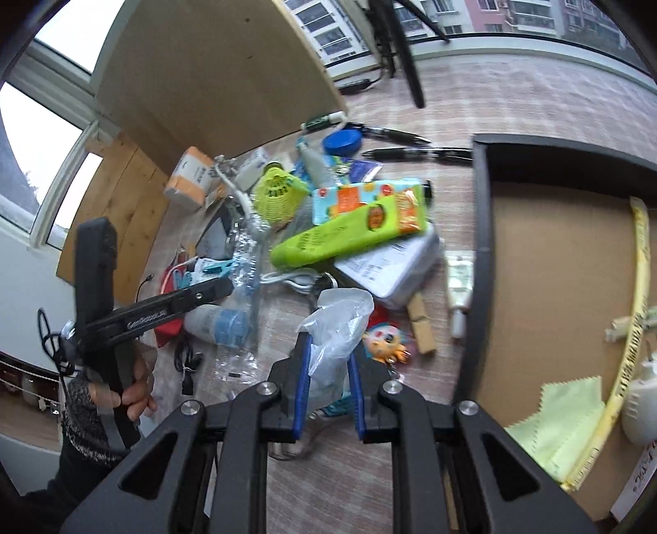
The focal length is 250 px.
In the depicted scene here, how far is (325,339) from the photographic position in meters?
0.11

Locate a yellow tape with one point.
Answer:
(640, 263)

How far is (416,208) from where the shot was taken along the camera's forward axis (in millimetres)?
172

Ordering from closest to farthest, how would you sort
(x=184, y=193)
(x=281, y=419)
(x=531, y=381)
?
(x=281, y=419)
(x=531, y=381)
(x=184, y=193)

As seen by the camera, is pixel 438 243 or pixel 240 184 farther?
pixel 240 184

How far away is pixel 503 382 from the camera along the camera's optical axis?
0.13m

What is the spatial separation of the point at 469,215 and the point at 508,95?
0.640ft

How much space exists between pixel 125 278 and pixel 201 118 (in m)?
0.46

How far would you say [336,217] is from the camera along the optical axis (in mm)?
227

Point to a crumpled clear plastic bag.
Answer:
[334,325]

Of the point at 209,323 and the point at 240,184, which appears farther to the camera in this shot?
the point at 240,184

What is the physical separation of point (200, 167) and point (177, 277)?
261 millimetres

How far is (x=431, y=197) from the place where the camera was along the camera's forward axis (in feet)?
0.67

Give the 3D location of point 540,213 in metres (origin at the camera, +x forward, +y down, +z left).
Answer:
(0.149, -0.050, -0.173)

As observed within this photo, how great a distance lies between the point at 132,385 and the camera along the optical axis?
160mm

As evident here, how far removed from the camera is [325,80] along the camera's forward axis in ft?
0.89

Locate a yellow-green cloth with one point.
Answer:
(562,415)

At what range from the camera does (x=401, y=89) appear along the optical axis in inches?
11.03

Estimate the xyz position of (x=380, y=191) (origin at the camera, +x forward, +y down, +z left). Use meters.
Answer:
(0.211, -0.073, -0.045)

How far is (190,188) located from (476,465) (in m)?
0.53

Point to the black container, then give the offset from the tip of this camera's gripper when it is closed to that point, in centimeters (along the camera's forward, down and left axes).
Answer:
(479,214), offset (0.9, -7.5, -9.5)
